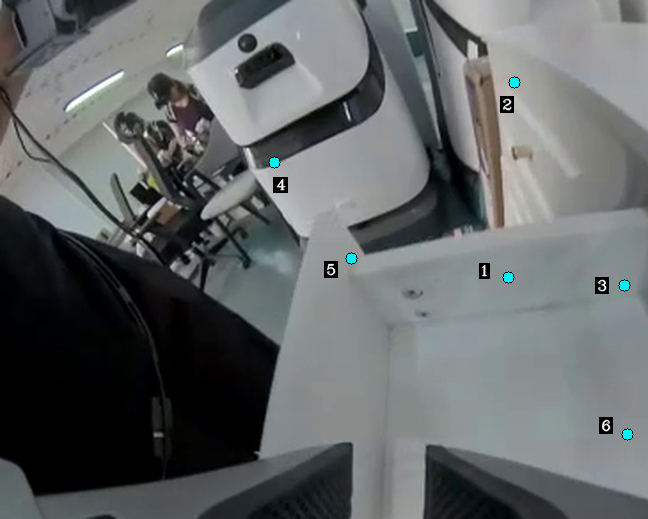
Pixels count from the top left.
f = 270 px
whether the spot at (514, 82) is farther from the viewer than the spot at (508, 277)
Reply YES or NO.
YES
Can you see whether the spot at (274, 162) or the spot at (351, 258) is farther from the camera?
The spot at (274, 162) is deeper.
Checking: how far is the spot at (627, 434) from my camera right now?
Roughly 75 mm.
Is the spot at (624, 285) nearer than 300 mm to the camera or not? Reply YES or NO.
YES
